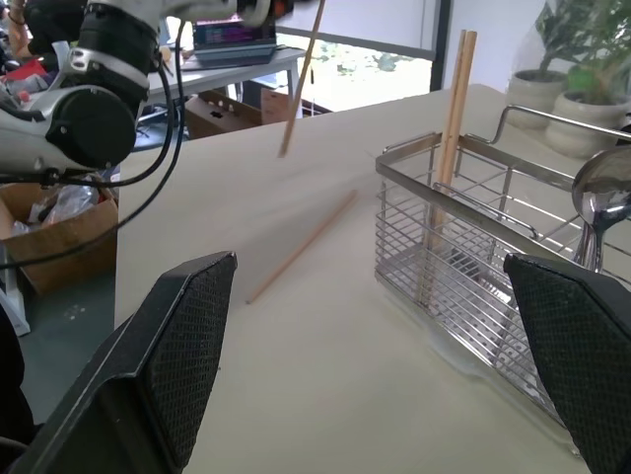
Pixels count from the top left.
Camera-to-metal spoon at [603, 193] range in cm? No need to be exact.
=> Its depth is about 21 cm.
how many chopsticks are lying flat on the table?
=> there's one lying on the table.
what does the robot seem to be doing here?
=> putting chopsticks in a wire rack
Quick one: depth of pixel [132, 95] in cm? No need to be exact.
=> 32 cm.
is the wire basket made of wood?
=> no, it's shiny metal
